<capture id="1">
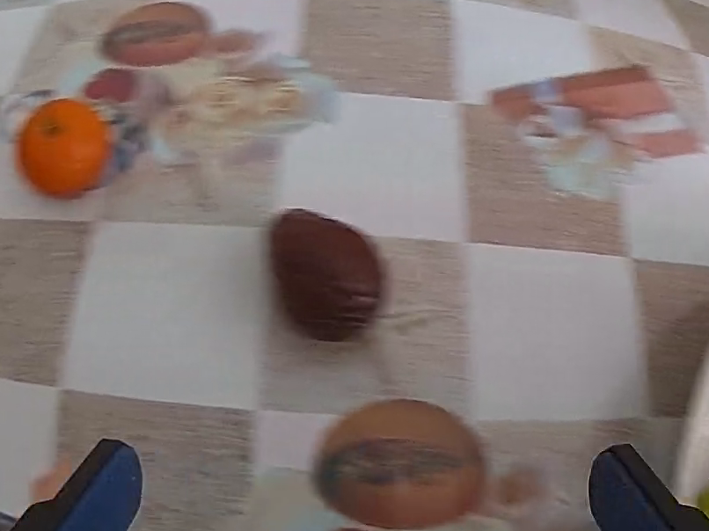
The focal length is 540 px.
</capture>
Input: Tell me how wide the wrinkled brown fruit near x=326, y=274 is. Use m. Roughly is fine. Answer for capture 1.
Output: Close to 0.03 meters.
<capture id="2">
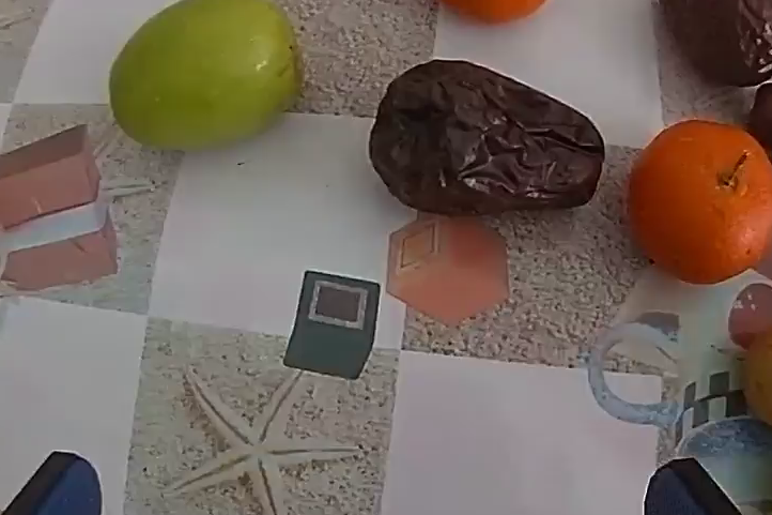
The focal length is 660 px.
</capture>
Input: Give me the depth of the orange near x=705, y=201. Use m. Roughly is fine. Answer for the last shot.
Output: 0.13 meters from the camera.
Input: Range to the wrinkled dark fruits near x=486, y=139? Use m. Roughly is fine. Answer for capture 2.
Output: I'd estimate 0.14 meters.
